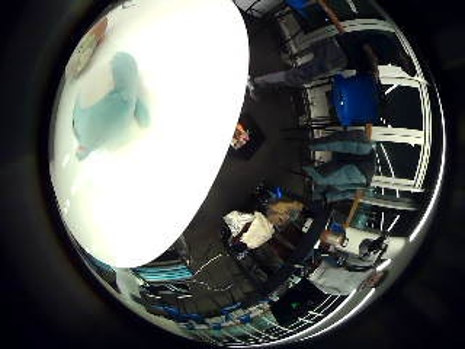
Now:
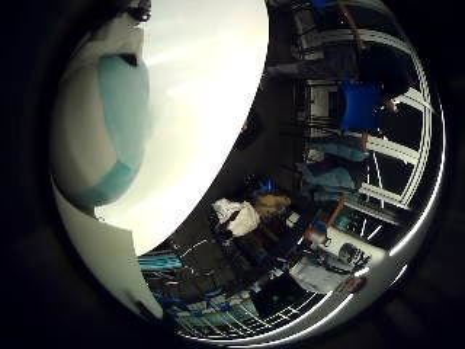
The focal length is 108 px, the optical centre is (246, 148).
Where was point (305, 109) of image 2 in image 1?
[305, 113]
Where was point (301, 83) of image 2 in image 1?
[298, 88]
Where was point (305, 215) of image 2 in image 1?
[319, 218]
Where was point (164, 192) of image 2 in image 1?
[169, 196]
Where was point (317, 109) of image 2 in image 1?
[317, 110]
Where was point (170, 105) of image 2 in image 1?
[170, 119]
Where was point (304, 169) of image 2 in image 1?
[312, 172]
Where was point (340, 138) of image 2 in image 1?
[344, 135]
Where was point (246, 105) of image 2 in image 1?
[235, 113]
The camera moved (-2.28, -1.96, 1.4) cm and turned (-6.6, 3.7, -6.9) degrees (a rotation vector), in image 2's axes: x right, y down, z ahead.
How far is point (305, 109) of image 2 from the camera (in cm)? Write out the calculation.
Same point in image 1: (305, 113)
Lens distortion: too large to triangulate
Depth by eye ≈ 164.9 cm
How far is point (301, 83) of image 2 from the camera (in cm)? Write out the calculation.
Same point in image 1: (298, 88)
Lens distortion: too large to triangulate
Depth by eye ≈ 149.9 cm
